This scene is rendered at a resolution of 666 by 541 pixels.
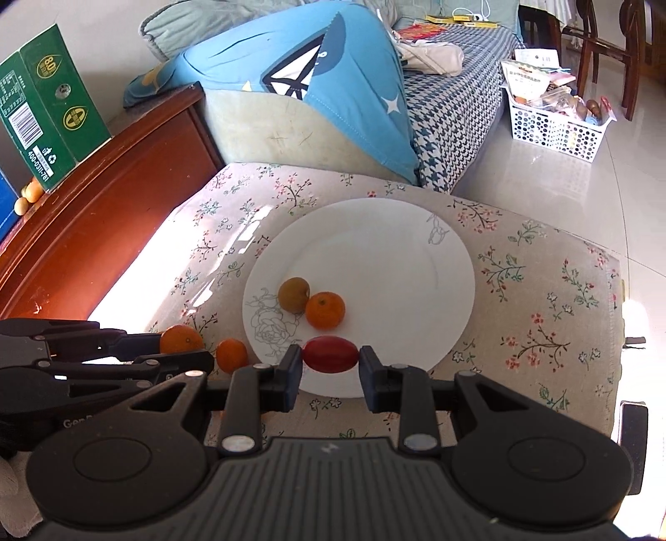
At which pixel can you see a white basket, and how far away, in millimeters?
(552,125), 756 millimeters

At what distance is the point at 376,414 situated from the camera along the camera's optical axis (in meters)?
0.206

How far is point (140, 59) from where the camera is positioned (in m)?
0.512

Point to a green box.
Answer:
(42, 107)

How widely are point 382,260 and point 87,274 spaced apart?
400 millimetres

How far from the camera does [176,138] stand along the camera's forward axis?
40.1 centimetres

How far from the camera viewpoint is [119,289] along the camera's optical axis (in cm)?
37.2

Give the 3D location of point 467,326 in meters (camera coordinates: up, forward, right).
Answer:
(-0.037, 0.227, 0.111)

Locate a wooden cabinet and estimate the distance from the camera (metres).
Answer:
(105, 199), 0.338 metres

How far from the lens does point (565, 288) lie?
0.716 ft

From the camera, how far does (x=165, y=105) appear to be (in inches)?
13.68

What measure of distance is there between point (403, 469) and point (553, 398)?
20.3 centimetres

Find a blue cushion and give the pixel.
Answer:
(299,70)

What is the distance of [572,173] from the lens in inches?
30.56

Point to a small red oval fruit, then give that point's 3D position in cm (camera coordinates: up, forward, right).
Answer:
(331, 353), at (-3.4, 14.1, 0.1)

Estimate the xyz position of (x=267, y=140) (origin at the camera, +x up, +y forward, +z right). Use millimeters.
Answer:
(200, 406, -87)

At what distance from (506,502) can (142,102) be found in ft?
2.369

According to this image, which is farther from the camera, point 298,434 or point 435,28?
point 435,28

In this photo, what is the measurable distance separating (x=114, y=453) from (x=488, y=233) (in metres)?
0.314

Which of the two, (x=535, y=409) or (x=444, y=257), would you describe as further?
(x=444, y=257)

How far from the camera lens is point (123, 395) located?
10.9cm

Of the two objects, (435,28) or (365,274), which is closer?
(365,274)

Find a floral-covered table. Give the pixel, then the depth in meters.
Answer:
(541, 300), 0.220 meters
